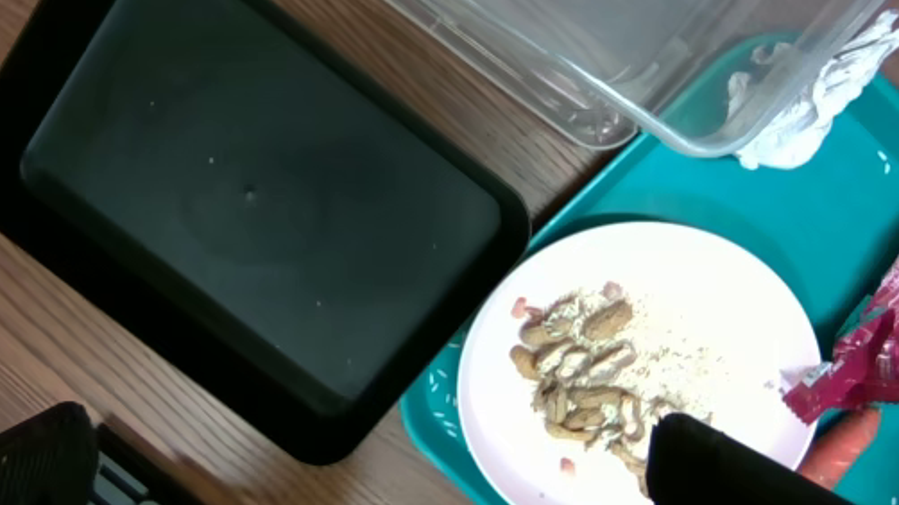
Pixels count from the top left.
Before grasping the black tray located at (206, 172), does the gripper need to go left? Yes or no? Yes.
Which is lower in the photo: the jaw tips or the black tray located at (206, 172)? The jaw tips.
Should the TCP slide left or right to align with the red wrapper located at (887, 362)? Right.
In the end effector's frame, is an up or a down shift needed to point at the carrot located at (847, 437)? Down.
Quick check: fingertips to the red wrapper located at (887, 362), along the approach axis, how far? Roughly 16.2 centimetres.
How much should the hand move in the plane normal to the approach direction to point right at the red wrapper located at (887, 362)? 25.9 centimetres to the right, then 11.5 centimetres down.
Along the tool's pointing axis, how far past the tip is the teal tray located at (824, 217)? Roughly 20.5 centimetres.
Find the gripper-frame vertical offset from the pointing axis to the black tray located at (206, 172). 4.5 centimetres down.
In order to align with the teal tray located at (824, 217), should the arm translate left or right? Right.
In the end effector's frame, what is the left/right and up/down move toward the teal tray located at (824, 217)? 23.7 centimetres to the right, then 5.5 centimetres down.
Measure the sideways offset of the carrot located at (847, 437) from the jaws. 25.2 centimetres to the right.
